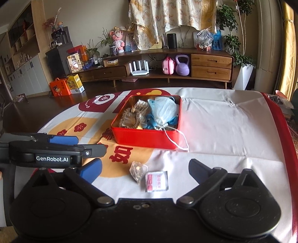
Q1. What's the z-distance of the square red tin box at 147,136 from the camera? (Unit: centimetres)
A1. 34.1 centimetres.

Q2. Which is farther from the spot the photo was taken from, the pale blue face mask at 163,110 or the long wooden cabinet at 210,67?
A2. The long wooden cabinet.

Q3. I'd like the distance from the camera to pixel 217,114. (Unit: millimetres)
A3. 435 millimetres.

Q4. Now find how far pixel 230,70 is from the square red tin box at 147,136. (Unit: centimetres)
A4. 153.0 centimetres.

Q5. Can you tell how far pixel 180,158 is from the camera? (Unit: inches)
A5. 12.7 inches.

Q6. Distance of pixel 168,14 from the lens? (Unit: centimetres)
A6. 126.3 centimetres.

